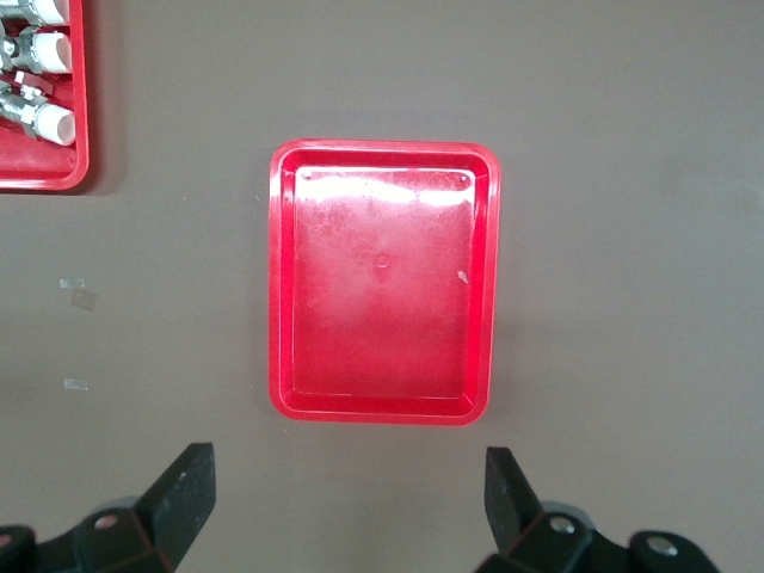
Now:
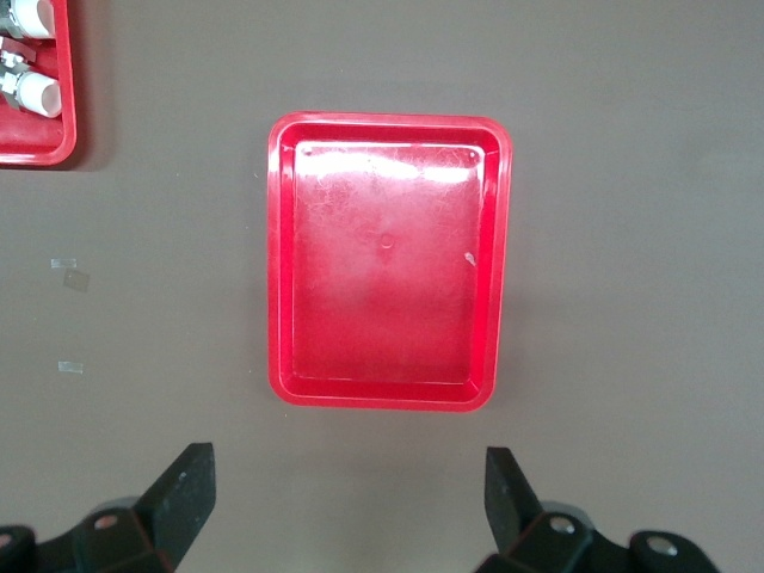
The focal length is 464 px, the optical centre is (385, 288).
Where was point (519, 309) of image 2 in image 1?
[511, 325]
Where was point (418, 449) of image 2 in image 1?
[415, 463]
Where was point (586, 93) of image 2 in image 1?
[570, 120]
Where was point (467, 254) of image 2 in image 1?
[460, 273]
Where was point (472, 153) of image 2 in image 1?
[463, 177]
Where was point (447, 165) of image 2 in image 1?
[439, 188]
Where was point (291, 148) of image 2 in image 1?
[292, 173]
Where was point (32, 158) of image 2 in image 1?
[46, 183]
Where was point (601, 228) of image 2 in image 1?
[587, 247]
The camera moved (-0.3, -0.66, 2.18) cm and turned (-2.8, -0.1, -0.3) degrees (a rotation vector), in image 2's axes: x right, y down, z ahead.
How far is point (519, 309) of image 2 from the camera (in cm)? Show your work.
In image 1: (511, 325)
Lens distortion: small
With the camera's turn undone = (511, 325) rotated by (2.8, 0.1, 0.3) degrees = (511, 303)
Disparity in x = 511 - 519 = -8 px, too small to triangulate
Depth ≈ 55.3 cm
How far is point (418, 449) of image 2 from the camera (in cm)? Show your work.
In image 1: (415, 463)
Lens distortion: small
With the camera's turn undone = (415, 463) rotated by (2.8, 0.1, 0.3) degrees = (414, 438)
Disparity in y = 438 - 449 = -11 px
Pixels from centre = 438 - 288 = 150 px
Depth = (focal length * move down - pixels from centre * move ahead) / disparity = (464 * (-0.66) - 150 * 2.18) / (-11) = (-306.24 - 327) / (-11) = -633.24 / (-11) = 57.6 cm
